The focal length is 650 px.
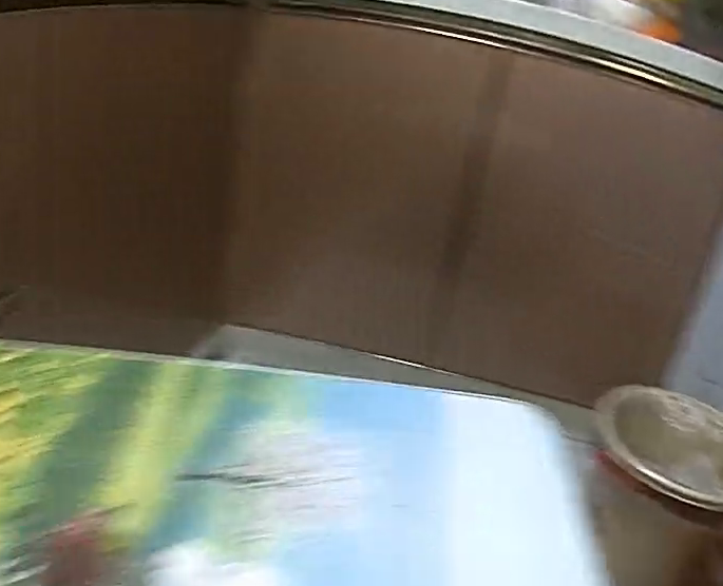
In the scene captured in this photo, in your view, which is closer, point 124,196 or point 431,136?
point 124,196

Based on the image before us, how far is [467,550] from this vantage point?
0.350 metres

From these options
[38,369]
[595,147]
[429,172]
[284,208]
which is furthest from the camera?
[284,208]

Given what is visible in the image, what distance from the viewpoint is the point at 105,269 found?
88.6 centimetres

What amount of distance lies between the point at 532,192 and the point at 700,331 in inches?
15.18

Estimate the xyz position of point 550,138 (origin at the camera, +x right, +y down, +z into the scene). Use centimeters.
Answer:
(30.2, -27.1, 105.1)

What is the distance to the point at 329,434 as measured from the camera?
17.23 inches

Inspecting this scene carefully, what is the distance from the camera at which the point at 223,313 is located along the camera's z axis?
1.349 m

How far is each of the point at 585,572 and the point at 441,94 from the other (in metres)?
0.896

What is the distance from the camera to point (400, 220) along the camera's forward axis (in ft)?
3.862

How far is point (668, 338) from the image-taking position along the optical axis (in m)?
1.116

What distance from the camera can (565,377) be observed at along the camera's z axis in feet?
3.947

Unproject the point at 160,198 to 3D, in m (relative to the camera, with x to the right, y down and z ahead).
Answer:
(-0.324, -0.161, 1.002)

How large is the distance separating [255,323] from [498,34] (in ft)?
2.381

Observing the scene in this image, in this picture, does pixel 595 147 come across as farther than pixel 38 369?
Yes

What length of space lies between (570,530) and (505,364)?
86.9cm

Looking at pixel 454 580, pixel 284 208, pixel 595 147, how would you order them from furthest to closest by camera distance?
pixel 284 208
pixel 595 147
pixel 454 580

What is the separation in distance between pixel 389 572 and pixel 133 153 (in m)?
0.746

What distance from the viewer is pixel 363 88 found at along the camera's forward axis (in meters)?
1.109

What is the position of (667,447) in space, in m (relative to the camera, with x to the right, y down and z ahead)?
(0.468, 0.229, 0.895)

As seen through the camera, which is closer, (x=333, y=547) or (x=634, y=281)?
(x=333, y=547)

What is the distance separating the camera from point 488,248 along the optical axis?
3.781 ft

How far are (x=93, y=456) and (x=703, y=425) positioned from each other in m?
0.858
